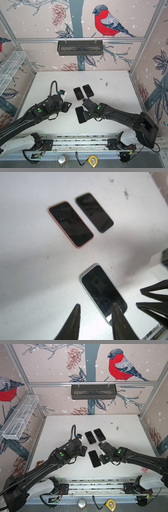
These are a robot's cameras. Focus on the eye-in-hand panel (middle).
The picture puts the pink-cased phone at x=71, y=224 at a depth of 292 mm.
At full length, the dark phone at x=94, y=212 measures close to 148 mm.
